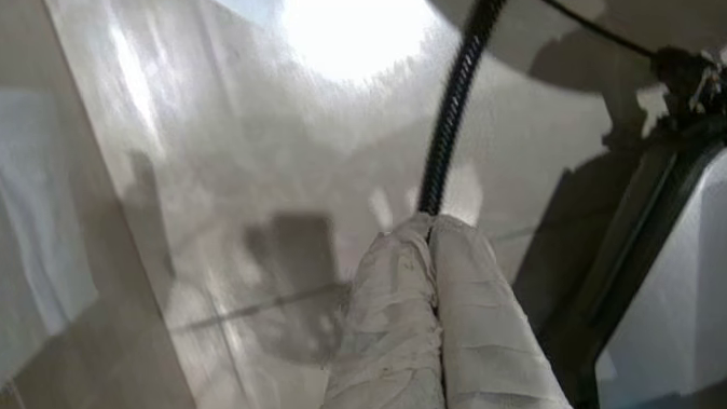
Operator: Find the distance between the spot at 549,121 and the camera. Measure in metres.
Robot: 0.65
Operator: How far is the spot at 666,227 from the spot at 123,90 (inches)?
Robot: 18
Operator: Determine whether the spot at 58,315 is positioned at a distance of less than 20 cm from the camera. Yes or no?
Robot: no
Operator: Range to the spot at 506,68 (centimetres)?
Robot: 64
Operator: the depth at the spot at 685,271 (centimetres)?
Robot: 42
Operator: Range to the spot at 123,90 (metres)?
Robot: 0.64
